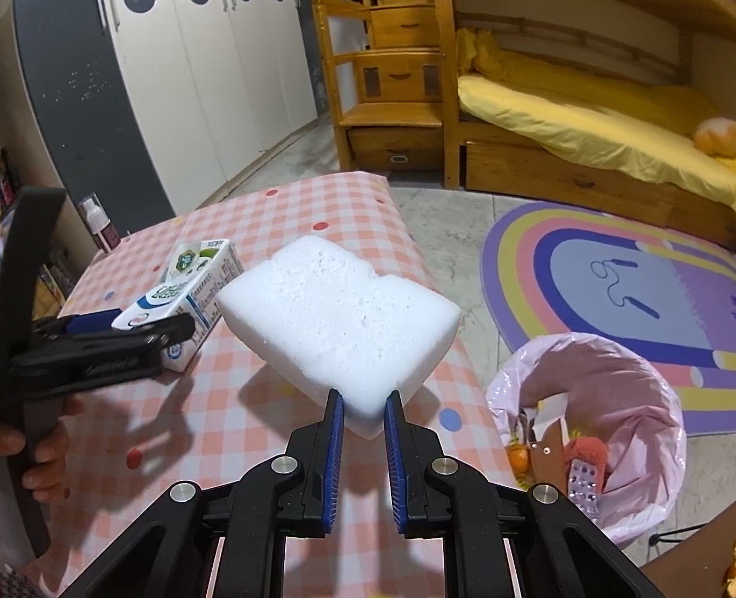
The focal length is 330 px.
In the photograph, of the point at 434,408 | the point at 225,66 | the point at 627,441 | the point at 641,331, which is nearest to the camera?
the point at 434,408

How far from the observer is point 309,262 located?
16.4 centimetres

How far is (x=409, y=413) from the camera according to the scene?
0.559ft

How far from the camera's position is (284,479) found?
65 millimetres

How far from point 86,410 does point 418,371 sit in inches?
10.36

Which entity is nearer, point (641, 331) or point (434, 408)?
point (434, 408)

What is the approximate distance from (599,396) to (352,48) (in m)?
2.684

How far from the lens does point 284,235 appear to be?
12.39 inches

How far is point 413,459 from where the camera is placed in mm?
76

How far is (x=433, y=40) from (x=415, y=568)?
1.960m

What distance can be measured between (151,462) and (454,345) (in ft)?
0.715

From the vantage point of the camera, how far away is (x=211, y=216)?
37.9 centimetres

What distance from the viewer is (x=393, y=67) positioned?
1.222m

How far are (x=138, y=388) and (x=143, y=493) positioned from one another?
85 millimetres

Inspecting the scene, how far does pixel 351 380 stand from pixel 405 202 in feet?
3.774

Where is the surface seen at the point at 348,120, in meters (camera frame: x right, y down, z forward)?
(-0.076, -0.726, 1.208)

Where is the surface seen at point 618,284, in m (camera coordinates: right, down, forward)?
(0.738, -0.056, 0.774)

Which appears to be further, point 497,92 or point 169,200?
point 169,200

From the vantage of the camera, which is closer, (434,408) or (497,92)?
(434,408)

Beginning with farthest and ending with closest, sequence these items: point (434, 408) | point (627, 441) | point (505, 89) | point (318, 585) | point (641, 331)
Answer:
point (505, 89)
point (641, 331)
point (627, 441)
point (434, 408)
point (318, 585)

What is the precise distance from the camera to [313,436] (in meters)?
0.085

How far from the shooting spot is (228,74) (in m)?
1.263

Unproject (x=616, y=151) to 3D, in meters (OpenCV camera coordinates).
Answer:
(0.883, -0.543, 0.849)
